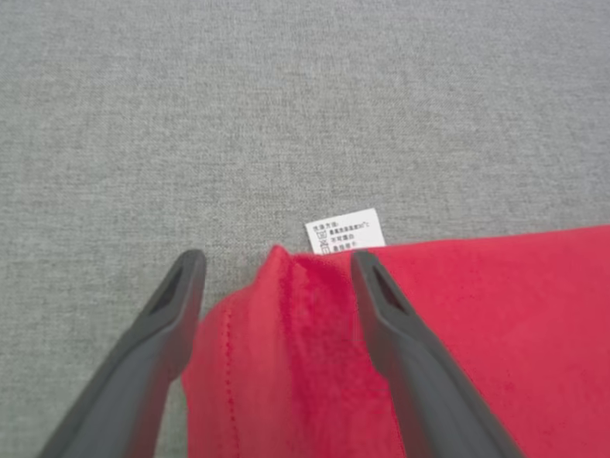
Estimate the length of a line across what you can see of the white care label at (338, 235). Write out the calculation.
True size ≈ 2.7 cm
Edge pixels: (310, 242), (380, 225)
Size in pixels = √((380 − 310)² + (242 − 225)²) = 72 px
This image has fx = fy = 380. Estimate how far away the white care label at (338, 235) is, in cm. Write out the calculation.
Distance from the camera = focal length × true size / size in pixels = 380 × 2.7 / 72 = 14.2 cm
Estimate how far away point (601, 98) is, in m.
0.171
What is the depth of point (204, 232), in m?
0.132
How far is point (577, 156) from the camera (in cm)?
15.6
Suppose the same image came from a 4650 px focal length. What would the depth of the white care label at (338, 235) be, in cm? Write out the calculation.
Distance from the camera = focal length × true size / size in pixels = 4650 × 2.7 / 72 = 174.4 cm
